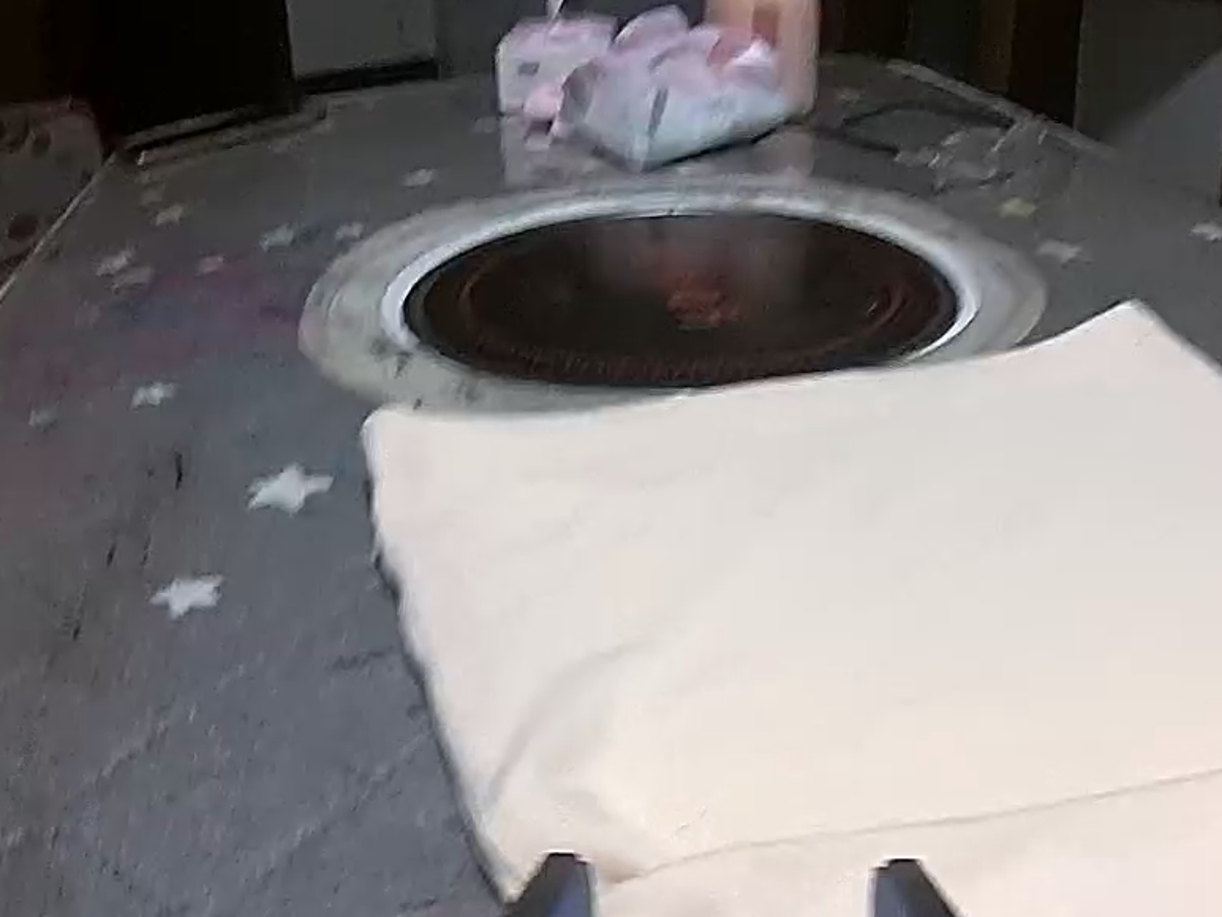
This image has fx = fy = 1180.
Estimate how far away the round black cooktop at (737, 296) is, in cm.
50.1
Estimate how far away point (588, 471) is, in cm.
32.3
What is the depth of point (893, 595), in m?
0.279
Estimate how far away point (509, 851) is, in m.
0.206
